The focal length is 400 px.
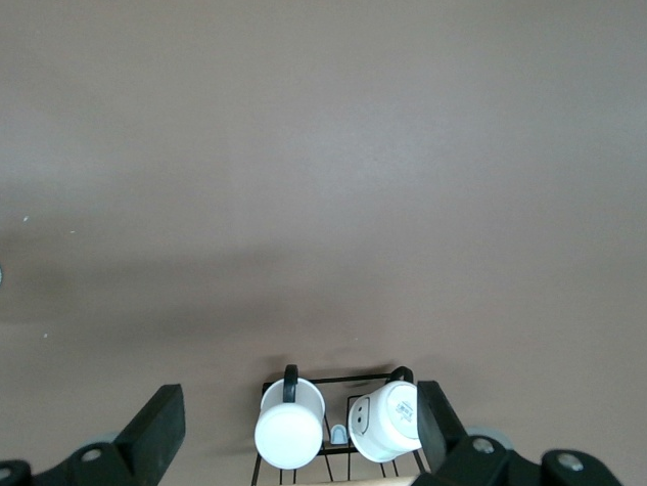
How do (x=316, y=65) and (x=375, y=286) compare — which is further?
(x=375, y=286)

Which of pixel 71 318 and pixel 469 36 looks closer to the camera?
pixel 469 36

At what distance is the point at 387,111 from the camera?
1.965 ft

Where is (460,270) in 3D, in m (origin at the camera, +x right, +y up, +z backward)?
(0.221, -0.045, -0.635)

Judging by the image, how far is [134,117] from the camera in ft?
1.94

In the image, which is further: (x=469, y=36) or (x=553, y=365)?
(x=553, y=365)

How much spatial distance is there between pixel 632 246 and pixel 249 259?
0.62 meters

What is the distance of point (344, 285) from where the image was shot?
24.96 inches

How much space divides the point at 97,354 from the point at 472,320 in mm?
614

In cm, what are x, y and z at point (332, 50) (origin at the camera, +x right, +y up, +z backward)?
(1.4, 28.5, -58.6)

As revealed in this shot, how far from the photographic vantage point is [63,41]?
0.58 metres

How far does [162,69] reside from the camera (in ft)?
1.92

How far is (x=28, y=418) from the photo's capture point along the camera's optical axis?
650 mm

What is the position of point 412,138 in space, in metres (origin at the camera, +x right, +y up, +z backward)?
(0.136, 0.160, -0.605)

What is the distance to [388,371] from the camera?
0.66m

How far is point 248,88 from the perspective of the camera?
590 mm

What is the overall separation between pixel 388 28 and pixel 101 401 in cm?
74.6

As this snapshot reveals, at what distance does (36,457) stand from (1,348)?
0.640 ft

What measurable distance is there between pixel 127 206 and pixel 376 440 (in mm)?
502

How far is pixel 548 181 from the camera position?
619 millimetres

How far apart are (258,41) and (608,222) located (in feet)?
2.03
